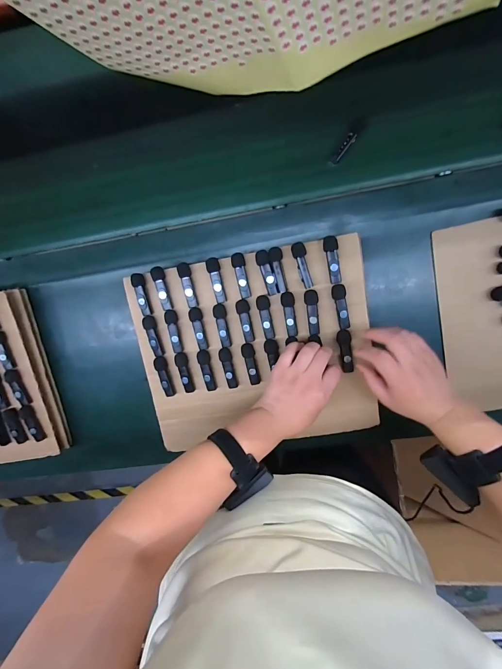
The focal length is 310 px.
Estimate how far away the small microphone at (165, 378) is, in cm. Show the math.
Edges: (158, 356), (170, 396)
True size parallel to the image plane: about 6.7 cm
Apparent size = sqrt((170 - 158)^2 + (396 - 356)^2) = 42 px
Distance = focal length * true size / apparent size = 310 * 6.7 / 42 = 49.5 cm
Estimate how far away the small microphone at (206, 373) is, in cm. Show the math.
Edges: (201, 350), (211, 391)
True size parallel to the image plane: about 6.6 cm
Apparent size = sqrt((211 - 201)^2 + (391 - 350)^2) = 42 px
Distance = focal length * true size / apparent size = 310 * 6.6 / 42 = 48.7 cm
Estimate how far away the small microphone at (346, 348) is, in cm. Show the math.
Edges: (343, 329), (346, 372)
True size parallel to the image plane: about 6.4 cm
Apparent size = sqrt((346 - 343)^2 + (372 - 329)^2) = 43 px
Distance = focal length * true size / apparent size = 310 * 6.4 / 43 = 46.1 cm
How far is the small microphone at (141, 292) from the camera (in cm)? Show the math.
Edges: (135, 273), (147, 315)
True size parallel to the image plane: about 6.6 cm
Apparent size = sqrt((147 - 135)^2 + (315 - 273)^2) = 44 px
Distance = focal length * true size / apparent size = 310 * 6.6 / 44 = 46.5 cm
